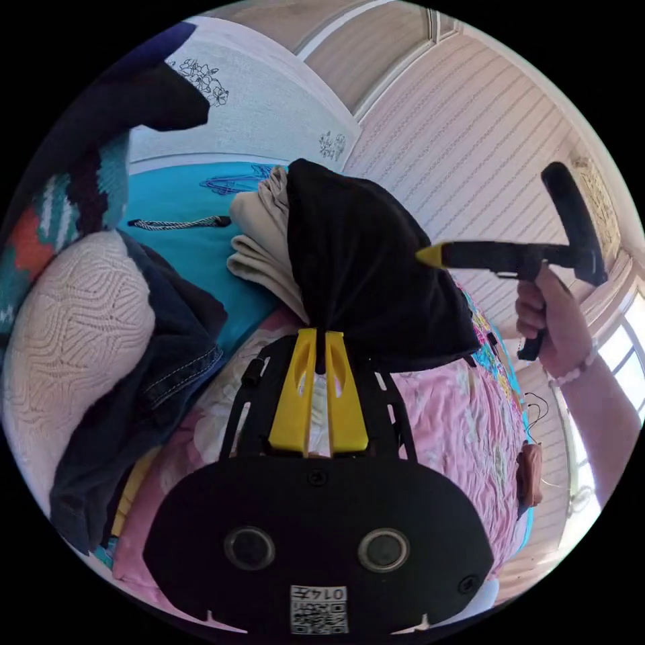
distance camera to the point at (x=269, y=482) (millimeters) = 43
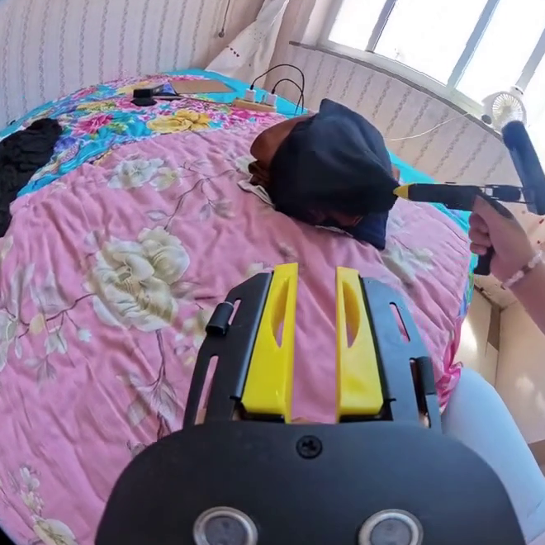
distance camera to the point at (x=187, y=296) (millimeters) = 318
